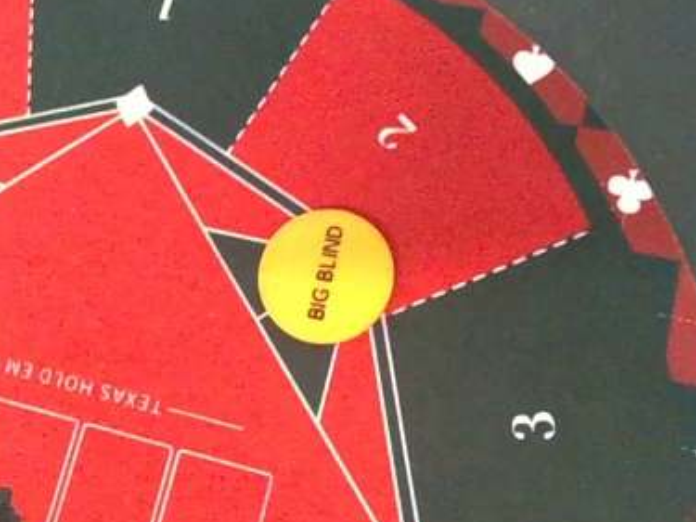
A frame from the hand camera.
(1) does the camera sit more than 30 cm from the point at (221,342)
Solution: No.
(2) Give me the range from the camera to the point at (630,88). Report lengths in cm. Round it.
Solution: 27 cm.
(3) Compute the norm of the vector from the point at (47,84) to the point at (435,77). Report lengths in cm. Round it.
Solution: 16 cm.
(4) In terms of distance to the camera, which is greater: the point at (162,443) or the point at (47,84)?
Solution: The point at (47,84).
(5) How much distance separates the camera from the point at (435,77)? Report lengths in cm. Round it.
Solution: 28 cm.
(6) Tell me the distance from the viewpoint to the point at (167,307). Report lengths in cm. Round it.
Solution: 27 cm.
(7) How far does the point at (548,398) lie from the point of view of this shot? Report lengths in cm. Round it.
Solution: 24 cm.
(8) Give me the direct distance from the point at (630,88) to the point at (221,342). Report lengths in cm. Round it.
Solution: 18 cm.
